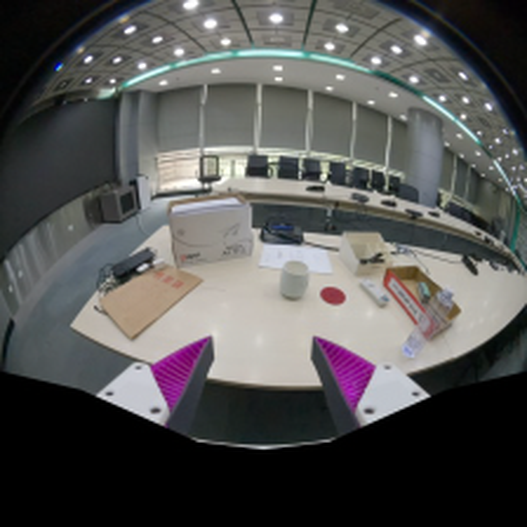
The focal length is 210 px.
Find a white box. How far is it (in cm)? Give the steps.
Location: (210, 229)
Opposite edges: (172, 235), (249, 224)
Span in pixels = sqrt((249 - 172)^2 + (235 - 224)^2) = 78 px
Real span: about 29.5 cm
Distance = focal length * real span / span in pixels = 210 * 29.5 / 78 = 79.4 cm
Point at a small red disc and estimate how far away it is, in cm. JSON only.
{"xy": [335, 297], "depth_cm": 66.7}
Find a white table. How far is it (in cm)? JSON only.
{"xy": [236, 330], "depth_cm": 53.4}
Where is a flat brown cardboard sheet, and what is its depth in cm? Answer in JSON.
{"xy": [151, 299], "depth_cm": 59.6}
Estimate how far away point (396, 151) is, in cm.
483.7
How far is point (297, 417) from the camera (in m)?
0.913
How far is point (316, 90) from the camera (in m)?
3.790
